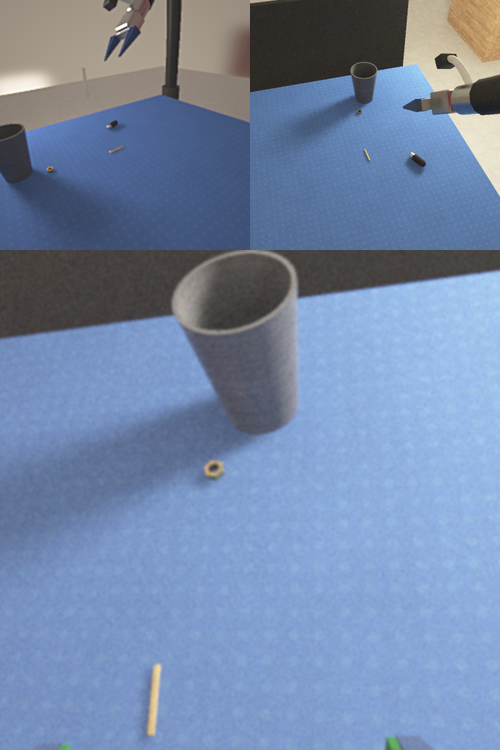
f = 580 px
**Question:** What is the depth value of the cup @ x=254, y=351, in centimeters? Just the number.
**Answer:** 36.3

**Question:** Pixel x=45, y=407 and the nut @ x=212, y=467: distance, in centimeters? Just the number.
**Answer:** 18.4

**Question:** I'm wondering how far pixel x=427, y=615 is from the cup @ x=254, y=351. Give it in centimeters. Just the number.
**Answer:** 19.0

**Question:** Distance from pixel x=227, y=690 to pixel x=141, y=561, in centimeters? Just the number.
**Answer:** 11.2

